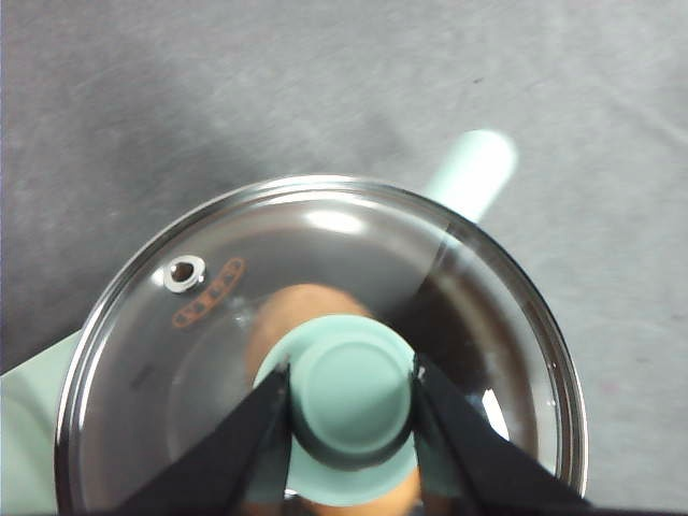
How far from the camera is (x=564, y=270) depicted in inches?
14.53

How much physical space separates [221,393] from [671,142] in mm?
450

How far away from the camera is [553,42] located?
1.474ft

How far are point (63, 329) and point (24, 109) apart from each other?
15.4 centimetres

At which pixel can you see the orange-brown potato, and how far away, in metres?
[296,312], 0.186 metres

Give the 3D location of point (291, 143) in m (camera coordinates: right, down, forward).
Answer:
(-0.044, -0.084, 0.354)

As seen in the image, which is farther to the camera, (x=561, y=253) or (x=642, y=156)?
(x=642, y=156)

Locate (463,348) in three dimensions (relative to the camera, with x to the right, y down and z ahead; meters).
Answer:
(0.043, 0.035, 0.187)

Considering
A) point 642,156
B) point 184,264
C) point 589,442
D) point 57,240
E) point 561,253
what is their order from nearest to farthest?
point 184,264 → point 57,240 → point 589,442 → point 561,253 → point 642,156

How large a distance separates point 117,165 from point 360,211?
0.208m

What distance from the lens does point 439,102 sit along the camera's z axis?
0.397m

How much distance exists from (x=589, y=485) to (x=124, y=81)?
16.36 inches

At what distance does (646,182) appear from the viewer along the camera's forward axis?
0.415 meters

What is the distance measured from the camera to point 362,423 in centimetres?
10.9

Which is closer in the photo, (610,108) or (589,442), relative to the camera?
(589,442)

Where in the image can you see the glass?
[324,247]

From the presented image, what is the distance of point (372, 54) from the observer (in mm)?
399

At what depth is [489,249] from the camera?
0.185 metres

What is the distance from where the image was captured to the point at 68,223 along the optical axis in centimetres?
30.3
